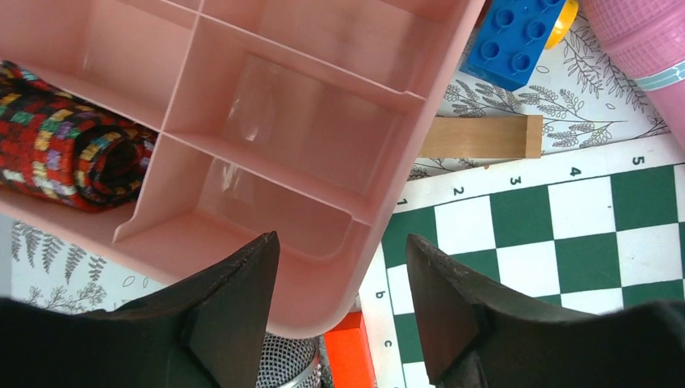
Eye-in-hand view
<question>What's the remaining forward stroke to the wooden block located at (505, 137)?
1. 7.7 centimeters
2. 4.1 centimeters
3. 2.1 centimeters
4. 1.1 centimeters</question>
<answer>1</answer>
<question>Range to the pink cylinder located at (638, 26)?
1. 17.3 centimeters
2. 30.7 centimeters</question>
<answer>1</answer>
<question>Give the along-axis distance from the fingertip plane to the green-and-white chessboard located at (562, 222).
1. 4.9 centimeters
2. 1.1 centimeters
3. 2.3 centimeters
4. 0.5 centimeters</question>
<answer>1</answer>
<question>how far left or right do the fingers have to go to be in line with the green-and-white chessboard located at (562, 222)
1. 14.2 centimeters to the right
2. 14.2 centimeters to the left</question>
<answer>1</answer>
